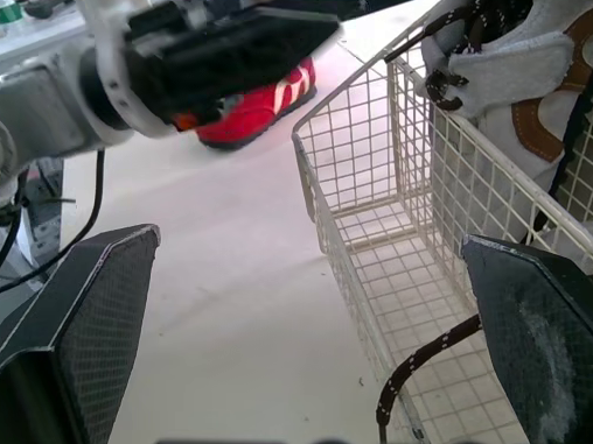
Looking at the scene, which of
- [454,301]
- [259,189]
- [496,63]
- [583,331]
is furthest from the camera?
[259,189]

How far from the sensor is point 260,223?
38.9 centimetres

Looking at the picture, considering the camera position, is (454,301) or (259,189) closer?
(454,301)

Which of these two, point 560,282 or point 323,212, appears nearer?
point 560,282

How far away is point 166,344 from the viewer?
0.314 metres

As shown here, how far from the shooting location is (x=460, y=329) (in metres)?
0.133

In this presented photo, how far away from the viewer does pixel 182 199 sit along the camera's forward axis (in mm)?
436

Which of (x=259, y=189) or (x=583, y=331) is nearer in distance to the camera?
(x=583, y=331)

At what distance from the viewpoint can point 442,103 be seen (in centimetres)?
20.7

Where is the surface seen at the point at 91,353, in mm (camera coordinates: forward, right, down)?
(67, -30, 20)

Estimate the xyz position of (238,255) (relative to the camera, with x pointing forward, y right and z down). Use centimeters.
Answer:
(36.5, -4.7, 2.7)

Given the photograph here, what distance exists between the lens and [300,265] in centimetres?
34.6

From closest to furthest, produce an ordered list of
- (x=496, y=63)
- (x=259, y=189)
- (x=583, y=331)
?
1. (x=583, y=331)
2. (x=496, y=63)
3. (x=259, y=189)

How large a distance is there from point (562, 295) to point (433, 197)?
8.87 inches

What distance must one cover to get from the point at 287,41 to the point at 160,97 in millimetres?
68

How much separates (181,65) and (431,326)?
0.681 ft

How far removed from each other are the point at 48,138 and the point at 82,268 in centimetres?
20.7

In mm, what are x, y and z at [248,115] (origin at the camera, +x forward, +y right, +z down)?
(473, -51, -110)

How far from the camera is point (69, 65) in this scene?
0.752 feet

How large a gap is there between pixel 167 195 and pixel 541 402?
41.0cm

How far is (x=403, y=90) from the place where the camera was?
0.904ft

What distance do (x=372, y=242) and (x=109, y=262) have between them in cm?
28.6

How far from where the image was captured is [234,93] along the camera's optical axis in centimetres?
21.2
